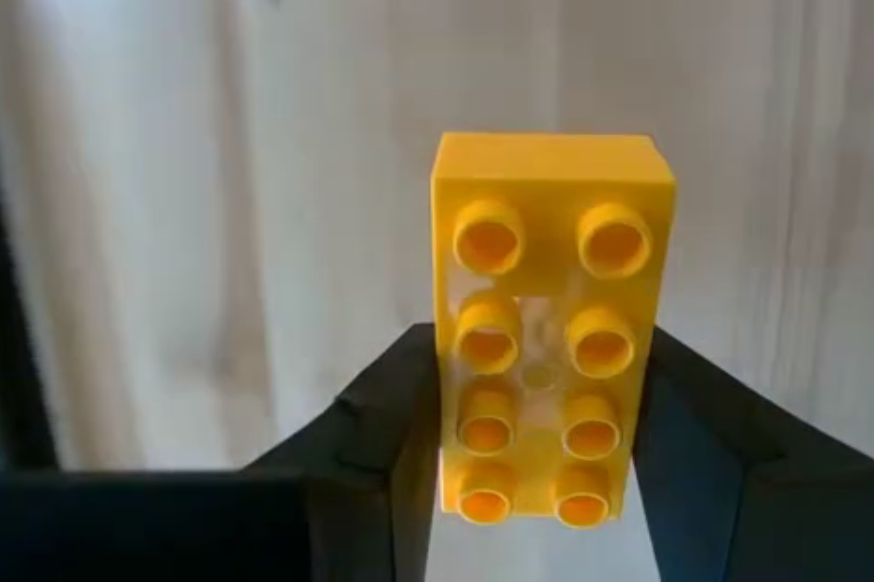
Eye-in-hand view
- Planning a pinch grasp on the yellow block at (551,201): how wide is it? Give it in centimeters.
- 3.0 cm
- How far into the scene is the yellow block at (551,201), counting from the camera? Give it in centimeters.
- 7.8 cm
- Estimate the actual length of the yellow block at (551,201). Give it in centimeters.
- 6.2 cm
